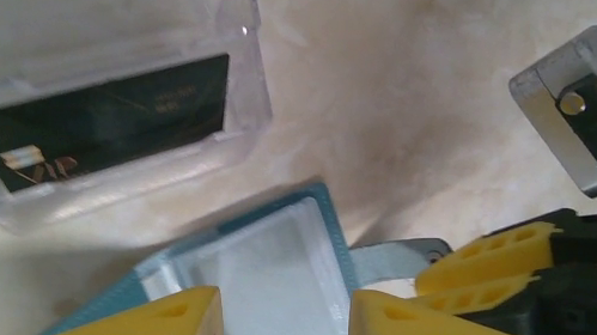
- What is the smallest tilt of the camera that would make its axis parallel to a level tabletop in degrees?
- 65°
